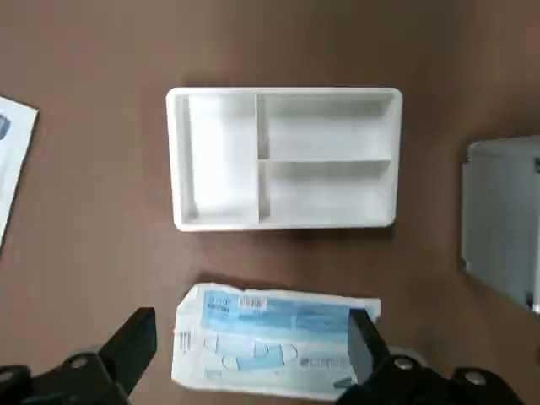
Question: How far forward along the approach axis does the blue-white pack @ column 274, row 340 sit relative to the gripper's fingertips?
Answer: The blue-white pack @ column 274, row 340 is 220 mm ahead.

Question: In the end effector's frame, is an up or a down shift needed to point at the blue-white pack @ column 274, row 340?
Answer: The gripper should go down.

